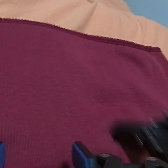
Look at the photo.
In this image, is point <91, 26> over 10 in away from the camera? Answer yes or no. yes
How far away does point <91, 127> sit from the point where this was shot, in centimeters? 22.2
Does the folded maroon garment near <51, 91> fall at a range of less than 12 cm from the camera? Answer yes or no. no
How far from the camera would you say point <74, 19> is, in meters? 0.364
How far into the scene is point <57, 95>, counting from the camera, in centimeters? 22.7
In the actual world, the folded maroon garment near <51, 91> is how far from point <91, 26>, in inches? 7.9
